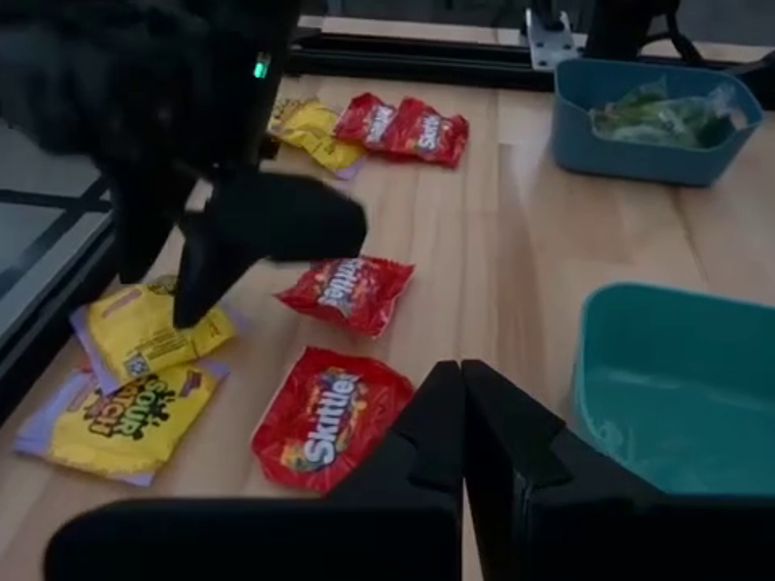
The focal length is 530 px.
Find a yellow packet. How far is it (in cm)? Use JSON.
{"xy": [112, 434], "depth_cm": 24.7}
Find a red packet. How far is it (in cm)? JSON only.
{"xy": [344, 396], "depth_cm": 26.4}
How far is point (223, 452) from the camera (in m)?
0.25
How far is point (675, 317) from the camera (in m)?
0.26
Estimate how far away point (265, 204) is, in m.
0.20
